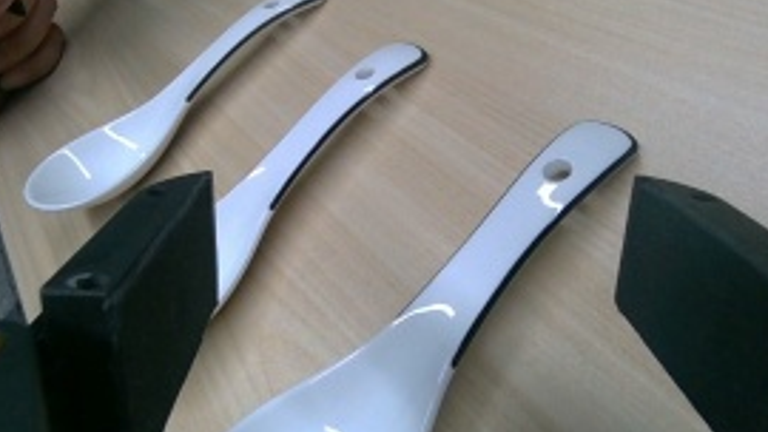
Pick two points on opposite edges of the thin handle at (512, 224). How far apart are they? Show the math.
Real span ≈ 1.3 cm
Opposite edges: (492, 207), (535, 244)
Apparent span = √((535 - 492)² + (244 - 207)²) = 57 px
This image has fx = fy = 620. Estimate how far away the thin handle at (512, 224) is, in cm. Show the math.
Distance from the camera = focal length · real span / apparent span = 620 · 1.3 / 57 = 14.1 cm
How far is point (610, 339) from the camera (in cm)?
12.6
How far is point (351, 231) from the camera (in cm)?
17.4
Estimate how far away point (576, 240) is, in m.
0.141
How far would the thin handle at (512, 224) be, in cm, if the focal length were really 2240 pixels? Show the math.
Distance from the camera = focal length · real span / apparent span = 2240 · 1.3 / 57 = 51.1 cm
